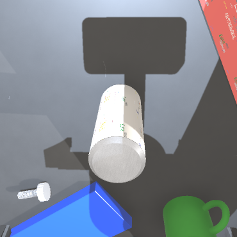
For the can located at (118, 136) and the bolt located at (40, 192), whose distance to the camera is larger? Looks like the bolt.
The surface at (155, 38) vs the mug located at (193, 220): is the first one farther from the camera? No
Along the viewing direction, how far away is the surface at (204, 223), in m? Somewhere near 0.401 metres.
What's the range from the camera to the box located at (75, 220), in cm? Looks like 44.8 centimetres.
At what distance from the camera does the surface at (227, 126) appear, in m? Around 0.382 metres.
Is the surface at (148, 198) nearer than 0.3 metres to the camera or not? No
